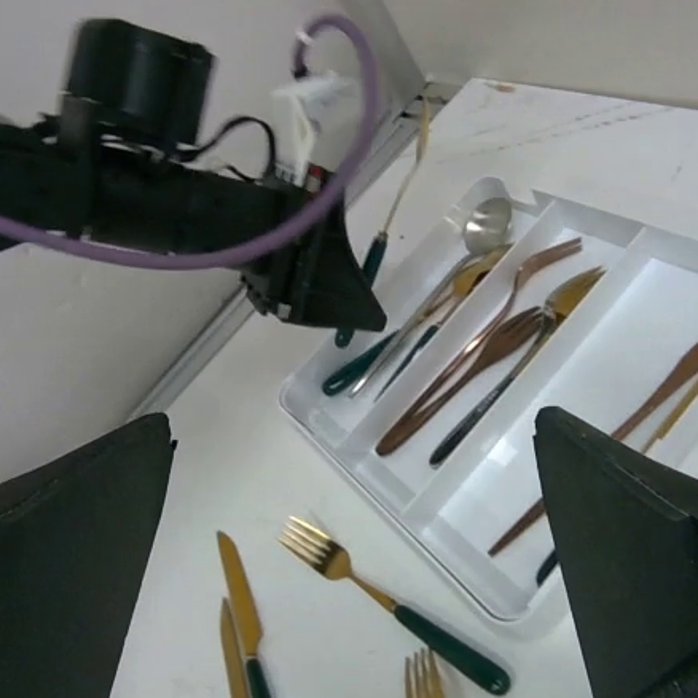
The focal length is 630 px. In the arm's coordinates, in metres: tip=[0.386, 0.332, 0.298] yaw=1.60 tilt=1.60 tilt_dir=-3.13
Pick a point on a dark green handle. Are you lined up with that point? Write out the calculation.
Dark green handle: pixel (475, 665)
Spot straight below the gripper: (604, 680)
Error right in the image ≈ -0.068 m
Error up in the image ≈ 0.015 m
Image right, in the arm's axes = (cos(yaw), sin(yaw)) = (cos(1.60), sin(1.60)) = (-0.029, 1.000)
Image up, in the arm's axes = (-sin(yaw), cos(yaw)) = (-1.000, -0.029)
Move = error right × image right + error up × image up = -0.068 × (-0.029, 1.000) + 0.015 × (-1.000, -0.029) = (-0.013, -0.068) m
Goal = tip + move = (0.386, 0.332) + (-0.013, -0.068) = (0.373, 0.264) m
Length of the move = √((-0.013)² + (-0.068)²) = 0.069 m
Lined up (within 0.02 m)? 0.069 ≥ 0.02, so no
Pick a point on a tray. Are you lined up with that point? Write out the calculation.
Tray: pixel (670, 289)
Spot straight below the gripper: (604, 680)
Error right in the image ≈ 0.106 m
Error up in the image ≈ 0.228 m
Image right, in the arm's axes = (cos(yaw), sin(yaw)) = (cos(1.60), sin(1.60)) = (-0.029, 1.000)
Image up, in the arm's axes = (-sin(yaw), cos(yaw)) = (-1.000, -0.029)
Move = error right × image right + error up × image up = 0.106 × (-0.029, 1.000) + 0.228 × (-1.000, -0.029) = (-0.231, 0.099) m
Goal = tip + move = (0.386, 0.332) + (-0.231, 0.099) = (0.155, 0.431) m
Length of the move = √((-0.231)² + 0.099²) = 0.251 m
Lined up (within 0.02 m)? 0.251 ≥ 0.02, so no
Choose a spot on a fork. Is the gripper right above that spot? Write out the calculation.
Fork: pixel (305, 541)
Spot straight below the gripper: (604, 680)
Error right in the image ≈ -0.191 m
Error up in the image ≈ 0.118 m
Image right, in the arm's axes = (cos(yaw), sin(yaw)) = (cos(1.60), sin(1.60)) = (-0.029, 1.000)
Image up, in the arm's axes = (-sin(yaw), cos(yaw)) = (-1.000, -0.029)
Move = error right × image right + error up × image up = -0.191 × (-0.029, 1.000) + 0.118 × (-1.000, -0.029) = (-0.112, -0.194) m
Goal = tip + move = (0.386, 0.332) + (-0.112, -0.194) = (0.274, 0.138) m
Length of the move = √((-0.112)² + (-0.194)²) = 0.224 m
Lined up (within 0.02 m)? 0.224 ≥ 0.02, so no
